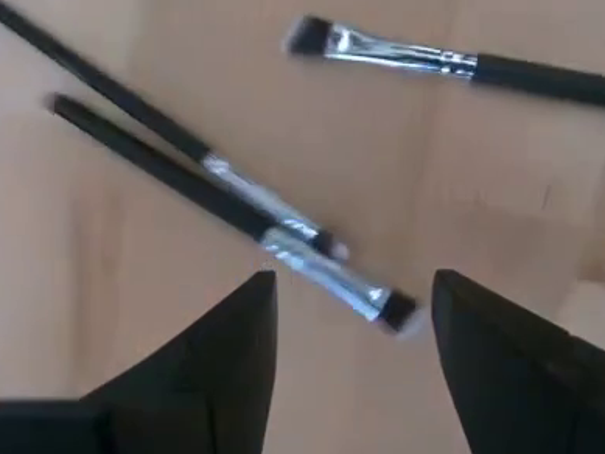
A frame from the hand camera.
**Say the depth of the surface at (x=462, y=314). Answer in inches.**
Somewhere near 3 in.

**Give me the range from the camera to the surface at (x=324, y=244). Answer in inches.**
I'd estimate 7 in.

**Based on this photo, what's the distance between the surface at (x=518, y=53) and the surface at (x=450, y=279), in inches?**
Somewhere around 4 in.

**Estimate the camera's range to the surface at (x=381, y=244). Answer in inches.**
Close to 7 in.

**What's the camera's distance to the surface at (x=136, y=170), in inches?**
Somewhere near 7 in.

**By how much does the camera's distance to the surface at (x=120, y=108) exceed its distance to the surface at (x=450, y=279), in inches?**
The surface at (x=120, y=108) is farther by 3 in.

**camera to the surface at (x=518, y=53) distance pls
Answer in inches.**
The camera is 6 in from the surface at (x=518, y=53).

